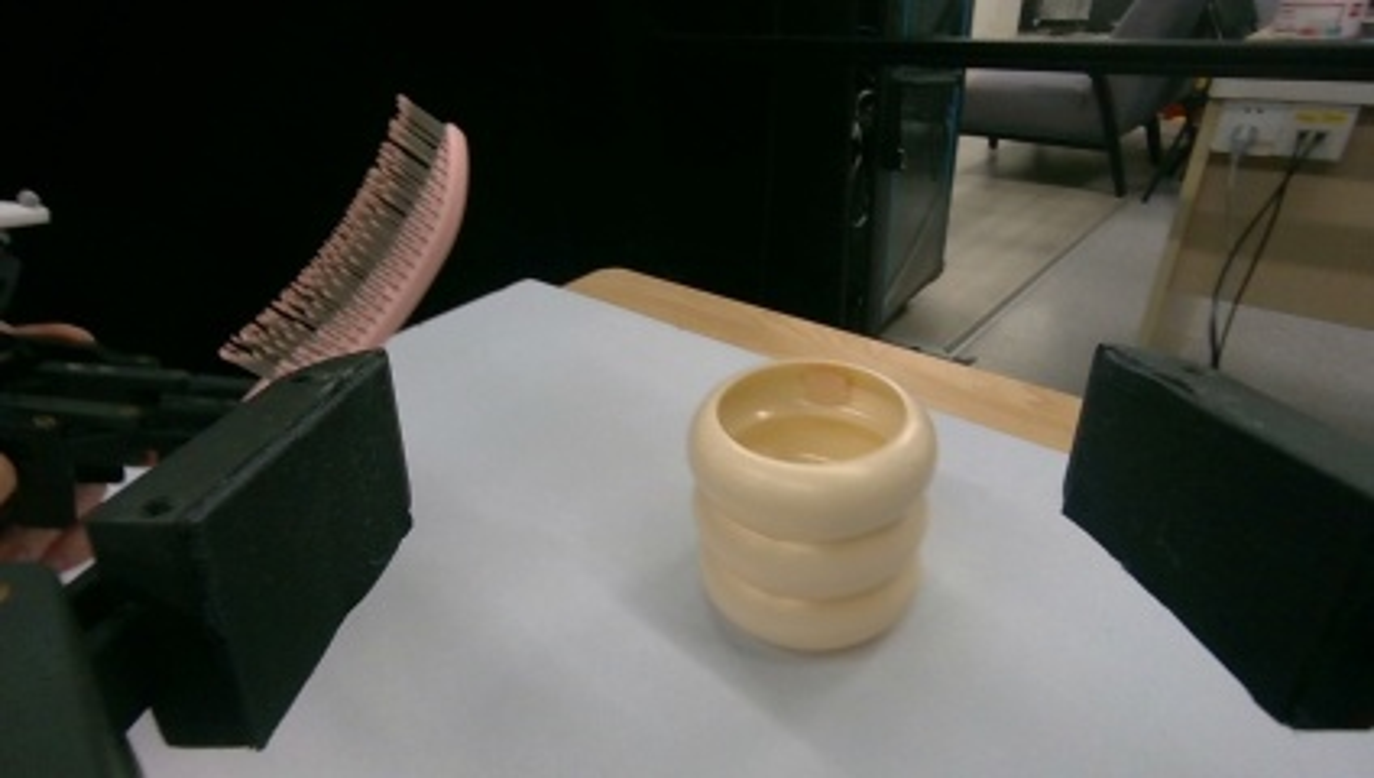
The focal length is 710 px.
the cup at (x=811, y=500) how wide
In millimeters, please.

Approximately 97 millimeters.

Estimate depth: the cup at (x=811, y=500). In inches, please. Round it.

10 inches, roughly.

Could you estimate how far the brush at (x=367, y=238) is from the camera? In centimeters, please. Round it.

About 27 centimeters from the camera.

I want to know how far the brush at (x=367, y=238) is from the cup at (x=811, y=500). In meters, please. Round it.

Somewhere around 0.19 meters.

